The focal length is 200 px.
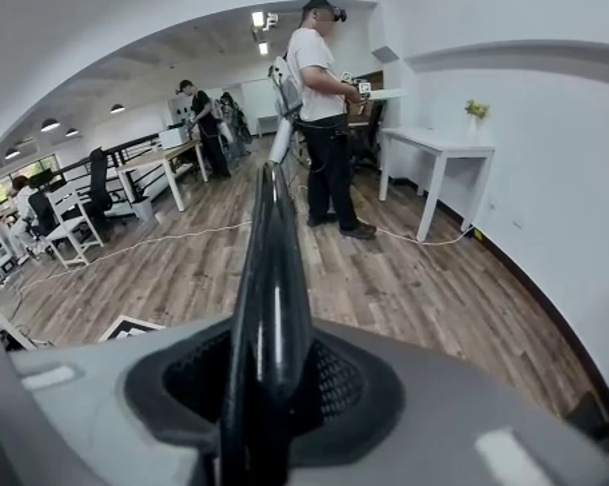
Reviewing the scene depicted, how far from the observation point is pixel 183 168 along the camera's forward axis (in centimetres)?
377.2

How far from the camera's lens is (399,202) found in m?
2.160

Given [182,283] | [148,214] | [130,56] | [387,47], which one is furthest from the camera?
[130,56]

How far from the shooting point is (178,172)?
3.559 m

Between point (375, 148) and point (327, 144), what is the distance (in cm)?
157.7

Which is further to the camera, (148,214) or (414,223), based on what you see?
(148,214)

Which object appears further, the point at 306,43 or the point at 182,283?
the point at 182,283

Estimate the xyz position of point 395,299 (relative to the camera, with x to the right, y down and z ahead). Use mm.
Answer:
(567, 355, 1219)

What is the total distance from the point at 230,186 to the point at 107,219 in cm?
204.5

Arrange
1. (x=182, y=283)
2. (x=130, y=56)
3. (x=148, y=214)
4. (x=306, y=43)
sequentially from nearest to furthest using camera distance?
(x=306, y=43), (x=182, y=283), (x=148, y=214), (x=130, y=56)

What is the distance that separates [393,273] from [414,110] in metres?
1.906

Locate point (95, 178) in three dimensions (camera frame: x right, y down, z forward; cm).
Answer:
(-269.6, -77.2, 167.9)

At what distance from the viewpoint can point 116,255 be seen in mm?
1588

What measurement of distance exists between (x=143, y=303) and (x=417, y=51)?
332.1cm

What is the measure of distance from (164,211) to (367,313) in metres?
2.698

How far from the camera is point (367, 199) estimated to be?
2.251 metres

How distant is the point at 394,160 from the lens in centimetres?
246.5

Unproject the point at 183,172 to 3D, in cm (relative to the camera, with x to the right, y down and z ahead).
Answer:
(-259.7, -148.9, 366.7)

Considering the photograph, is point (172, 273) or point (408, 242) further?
point (408, 242)

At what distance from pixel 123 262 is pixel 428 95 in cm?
354.8

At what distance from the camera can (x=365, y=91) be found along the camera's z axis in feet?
3.605

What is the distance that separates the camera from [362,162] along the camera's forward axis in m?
3.035

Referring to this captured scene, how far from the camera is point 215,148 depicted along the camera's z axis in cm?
285.0
